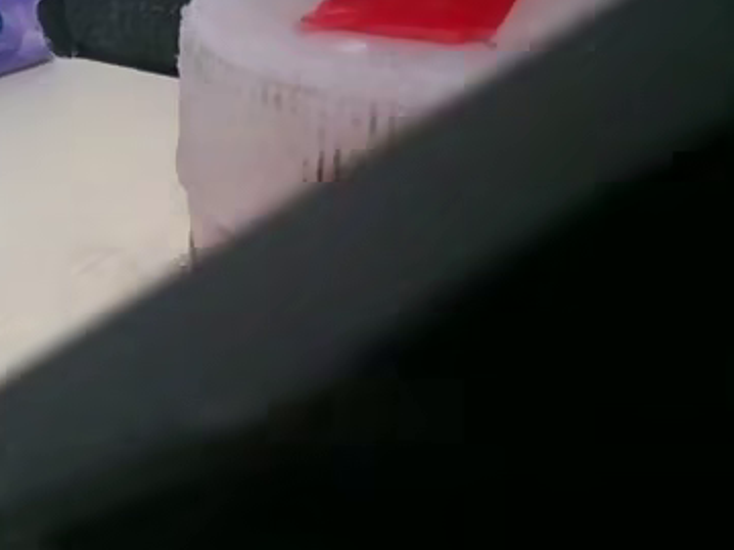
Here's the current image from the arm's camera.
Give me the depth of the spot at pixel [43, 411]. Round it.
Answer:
Looking through the camera, the spot at pixel [43, 411] is about 6 cm away.
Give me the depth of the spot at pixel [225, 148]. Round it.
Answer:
Looking through the camera, the spot at pixel [225, 148] is about 6 cm away.
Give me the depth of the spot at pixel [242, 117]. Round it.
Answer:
Looking through the camera, the spot at pixel [242, 117] is about 6 cm away.
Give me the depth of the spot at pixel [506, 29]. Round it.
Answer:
Looking through the camera, the spot at pixel [506, 29] is about 6 cm away.
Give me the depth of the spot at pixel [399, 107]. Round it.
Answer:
Looking through the camera, the spot at pixel [399, 107] is about 6 cm away.
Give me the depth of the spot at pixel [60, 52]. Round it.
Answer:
Looking through the camera, the spot at pixel [60, 52] is about 8 cm away.
